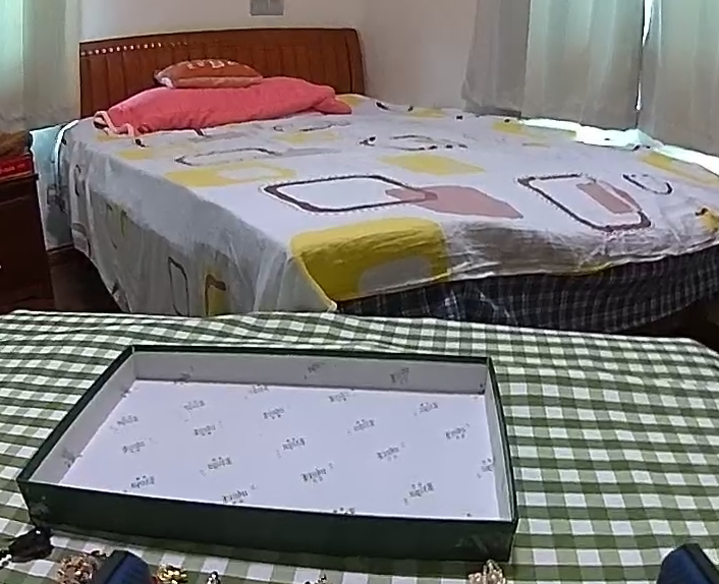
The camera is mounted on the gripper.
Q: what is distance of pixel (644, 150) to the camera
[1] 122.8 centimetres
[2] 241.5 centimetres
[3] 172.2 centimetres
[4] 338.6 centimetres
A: 3
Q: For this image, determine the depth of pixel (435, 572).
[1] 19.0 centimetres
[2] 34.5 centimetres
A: 2
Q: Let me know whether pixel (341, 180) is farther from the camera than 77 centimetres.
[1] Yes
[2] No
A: 1
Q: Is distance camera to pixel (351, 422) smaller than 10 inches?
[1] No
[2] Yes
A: 1
